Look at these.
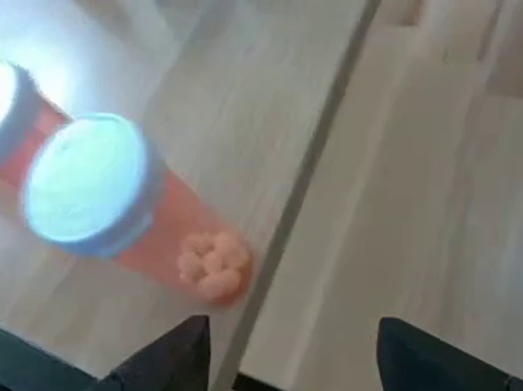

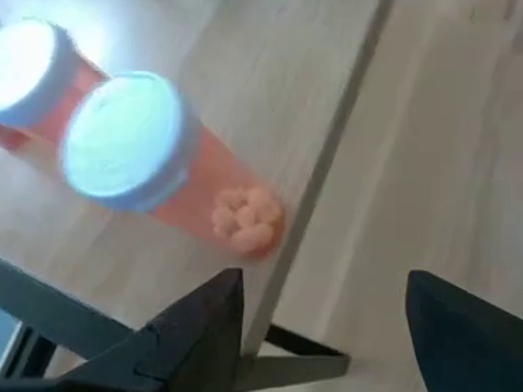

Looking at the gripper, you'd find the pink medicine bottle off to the left in this shot.
